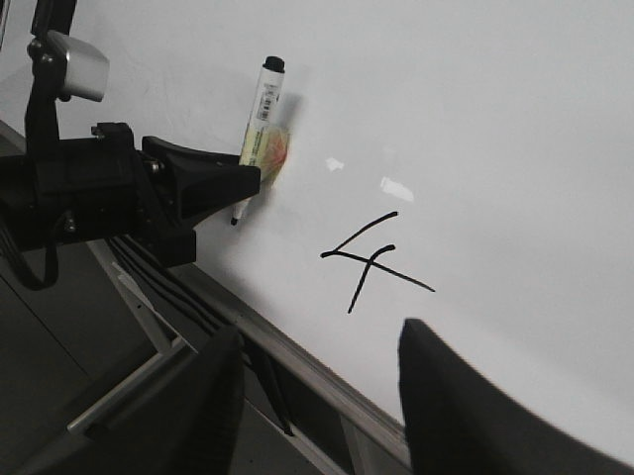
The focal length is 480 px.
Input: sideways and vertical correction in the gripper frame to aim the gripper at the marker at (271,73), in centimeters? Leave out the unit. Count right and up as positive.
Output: (-2.9, 5.3)
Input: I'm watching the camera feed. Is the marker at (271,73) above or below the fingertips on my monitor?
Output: above
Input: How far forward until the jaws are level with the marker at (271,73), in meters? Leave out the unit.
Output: 0.234
